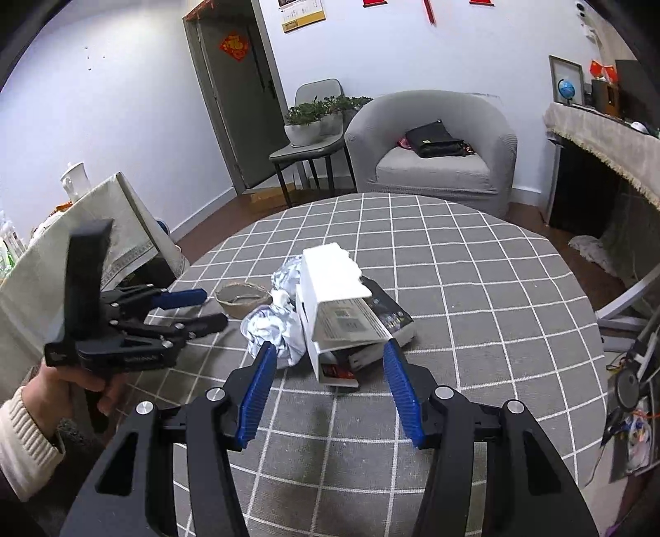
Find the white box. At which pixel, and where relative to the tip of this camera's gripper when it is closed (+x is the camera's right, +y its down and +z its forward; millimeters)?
(334, 281), offset (1, -35, 3)

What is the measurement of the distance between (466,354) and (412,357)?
40 mm

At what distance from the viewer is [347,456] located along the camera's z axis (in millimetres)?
123

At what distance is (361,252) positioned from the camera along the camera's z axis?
27.2 centimetres

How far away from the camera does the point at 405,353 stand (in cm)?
17.0

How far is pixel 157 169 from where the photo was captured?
1.564 meters

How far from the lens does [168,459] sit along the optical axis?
0.053 metres

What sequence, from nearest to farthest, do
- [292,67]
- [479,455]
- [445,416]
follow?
[445,416] < [479,455] < [292,67]

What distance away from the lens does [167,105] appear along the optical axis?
1416 millimetres

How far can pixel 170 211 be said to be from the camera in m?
1.779

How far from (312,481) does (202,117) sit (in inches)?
101.03

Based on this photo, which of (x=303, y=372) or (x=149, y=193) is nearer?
(x=303, y=372)

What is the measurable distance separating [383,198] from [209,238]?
66.27 inches

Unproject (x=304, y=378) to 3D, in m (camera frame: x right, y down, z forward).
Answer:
(-0.018, 0.072, 0.172)

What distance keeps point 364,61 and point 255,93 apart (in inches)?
60.95

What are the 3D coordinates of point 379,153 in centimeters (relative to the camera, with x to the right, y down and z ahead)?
(22.2, -55.2, 101.0)

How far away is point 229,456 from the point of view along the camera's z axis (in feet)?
0.432

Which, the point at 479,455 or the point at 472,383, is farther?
the point at 472,383
